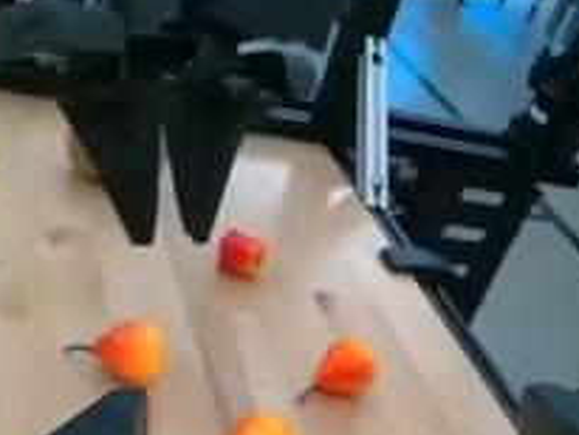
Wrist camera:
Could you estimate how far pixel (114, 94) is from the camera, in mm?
395 millimetres
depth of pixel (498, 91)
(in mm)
4001 millimetres
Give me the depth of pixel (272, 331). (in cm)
55.1 centimetres
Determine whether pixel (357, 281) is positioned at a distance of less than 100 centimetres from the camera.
yes
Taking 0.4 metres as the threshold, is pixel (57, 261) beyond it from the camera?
yes
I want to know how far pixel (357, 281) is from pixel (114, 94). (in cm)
29.1 centimetres
